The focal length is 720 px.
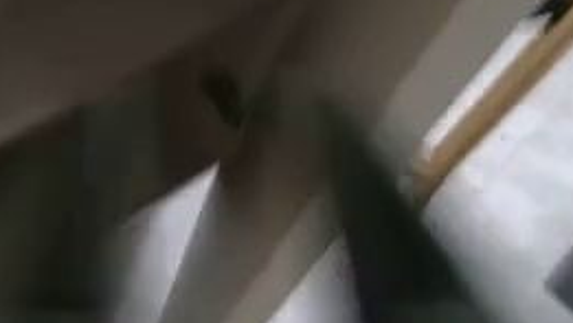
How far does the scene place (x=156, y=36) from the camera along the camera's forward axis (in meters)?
0.526

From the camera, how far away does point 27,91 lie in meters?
0.442

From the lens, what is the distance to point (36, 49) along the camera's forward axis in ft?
1.536

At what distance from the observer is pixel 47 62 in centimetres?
46.3

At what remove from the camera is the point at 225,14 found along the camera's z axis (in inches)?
22.40

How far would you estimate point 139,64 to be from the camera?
49.8 cm

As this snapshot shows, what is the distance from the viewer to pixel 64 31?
1.602 ft

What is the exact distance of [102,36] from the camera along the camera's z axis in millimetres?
502
